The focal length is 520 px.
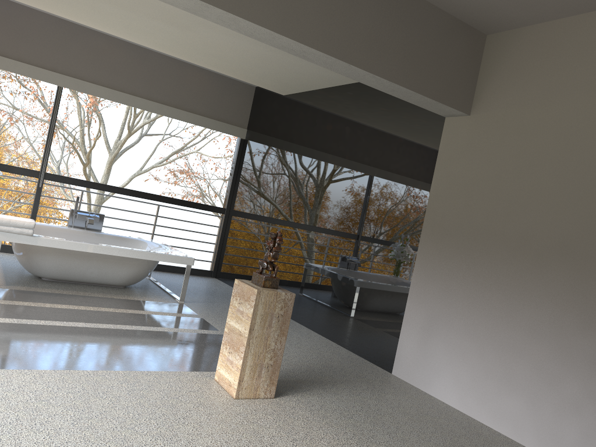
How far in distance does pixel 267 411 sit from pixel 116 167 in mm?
6439

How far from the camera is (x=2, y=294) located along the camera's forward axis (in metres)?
4.49

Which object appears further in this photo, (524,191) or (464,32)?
(464,32)

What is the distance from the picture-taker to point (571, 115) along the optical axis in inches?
141

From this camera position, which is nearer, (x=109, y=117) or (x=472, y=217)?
(x=472, y=217)

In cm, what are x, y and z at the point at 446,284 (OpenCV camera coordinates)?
(121, 54, 423)

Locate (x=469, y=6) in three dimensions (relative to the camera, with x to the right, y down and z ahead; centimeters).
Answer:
(129, -159, 387)

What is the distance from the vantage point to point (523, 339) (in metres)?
3.59

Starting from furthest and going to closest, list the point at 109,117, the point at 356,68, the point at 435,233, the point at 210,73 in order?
1. the point at 109,117
2. the point at 210,73
3. the point at 435,233
4. the point at 356,68

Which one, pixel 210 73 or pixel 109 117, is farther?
pixel 109 117

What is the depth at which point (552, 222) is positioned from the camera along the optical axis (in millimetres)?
3556

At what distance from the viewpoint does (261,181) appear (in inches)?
285

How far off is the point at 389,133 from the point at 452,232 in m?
1.35

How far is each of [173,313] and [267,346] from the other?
2100 mm

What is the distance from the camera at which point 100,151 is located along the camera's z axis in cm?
842

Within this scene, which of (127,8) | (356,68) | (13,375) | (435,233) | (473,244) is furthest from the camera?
(127,8)

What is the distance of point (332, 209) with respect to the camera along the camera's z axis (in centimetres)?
572

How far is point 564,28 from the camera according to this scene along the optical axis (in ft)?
12.2

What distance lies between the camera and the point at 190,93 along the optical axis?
7385mm

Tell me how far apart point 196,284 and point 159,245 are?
95 cm

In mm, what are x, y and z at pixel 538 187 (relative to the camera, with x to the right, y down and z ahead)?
(1718, -219, 3692)

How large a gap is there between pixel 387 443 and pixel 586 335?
1.43m

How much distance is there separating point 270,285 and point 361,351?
1.94 m
